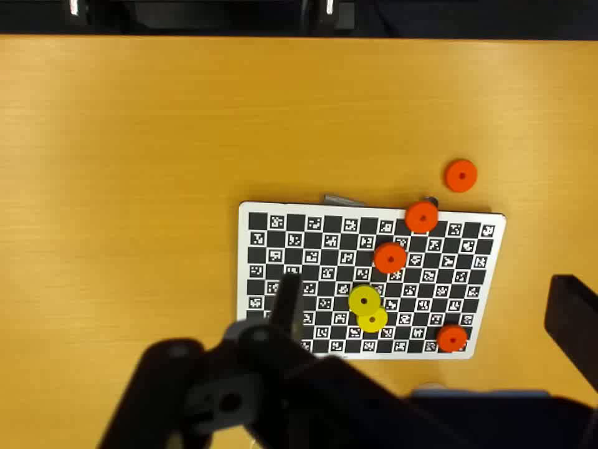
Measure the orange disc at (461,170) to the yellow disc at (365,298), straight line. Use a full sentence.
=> The orange disc at (461,170) and the yellow disc at (365,298) are 0.181 m apart.
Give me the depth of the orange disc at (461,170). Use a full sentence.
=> From where the picture was taken, the orange disc at (461,170) is about 0.508 m away.
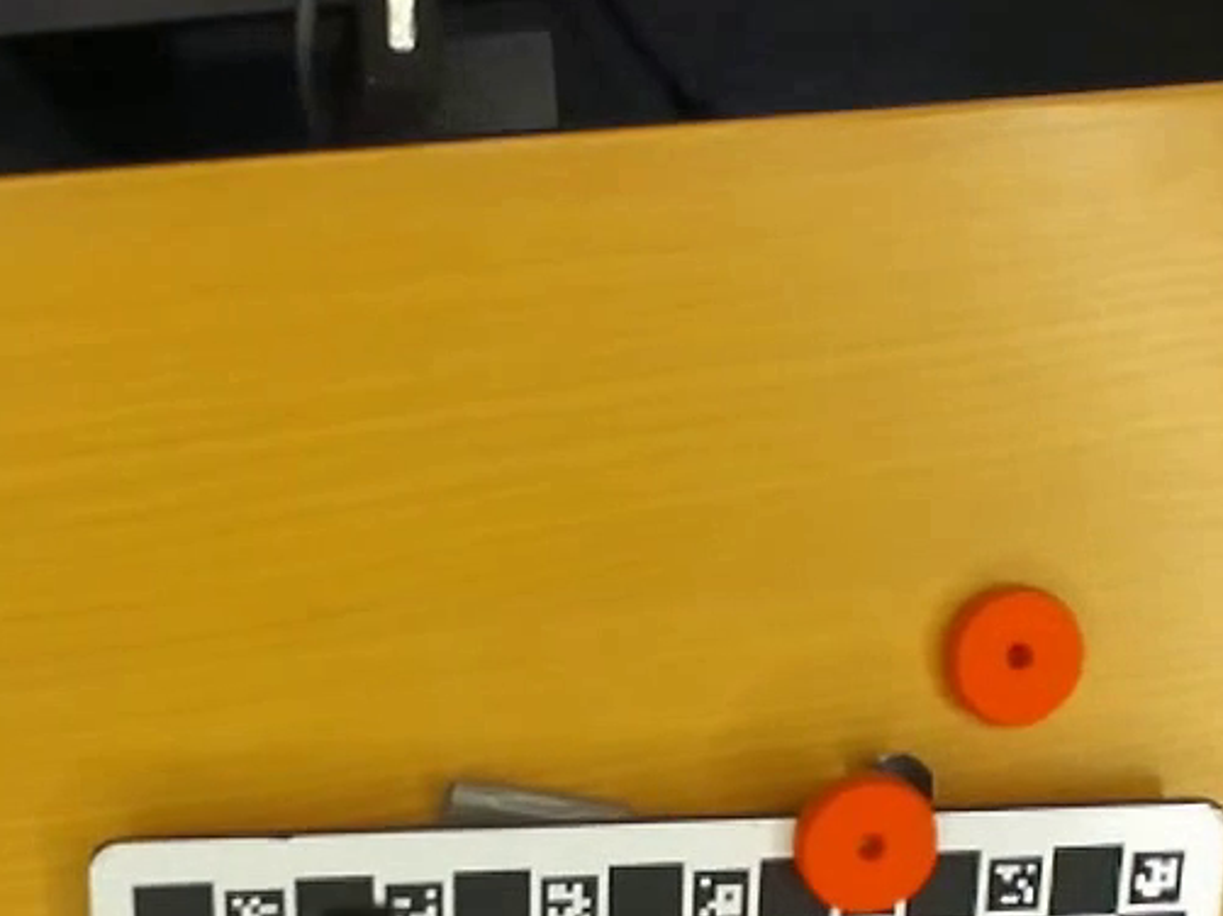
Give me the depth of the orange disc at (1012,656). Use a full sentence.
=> From where the picture was taken, the orange disc at (1012,656) is about 0.480 m away.
